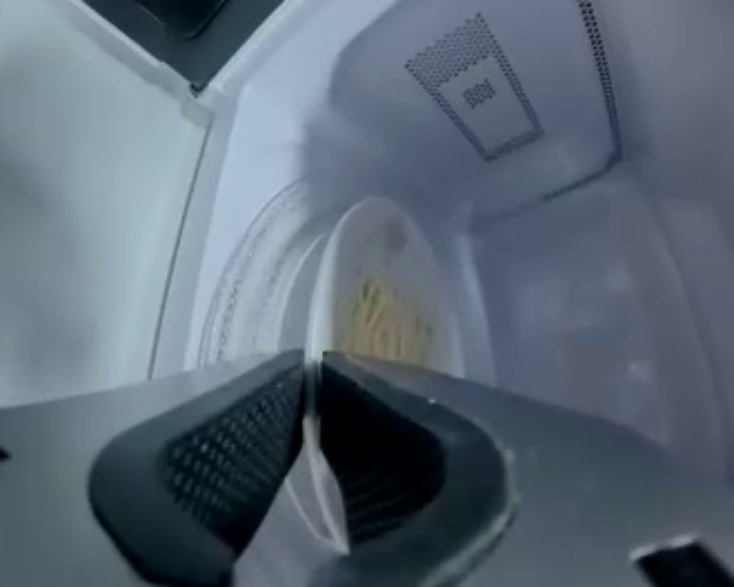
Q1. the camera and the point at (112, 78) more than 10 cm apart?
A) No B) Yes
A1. B)

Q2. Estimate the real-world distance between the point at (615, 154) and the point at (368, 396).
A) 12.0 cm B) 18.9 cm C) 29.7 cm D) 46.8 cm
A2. C)

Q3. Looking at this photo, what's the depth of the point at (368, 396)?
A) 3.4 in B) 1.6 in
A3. A)

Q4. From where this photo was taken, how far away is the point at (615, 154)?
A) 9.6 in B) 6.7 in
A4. A)

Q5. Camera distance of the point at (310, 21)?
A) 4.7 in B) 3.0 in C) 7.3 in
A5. A)

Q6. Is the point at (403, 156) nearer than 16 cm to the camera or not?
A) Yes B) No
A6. B)

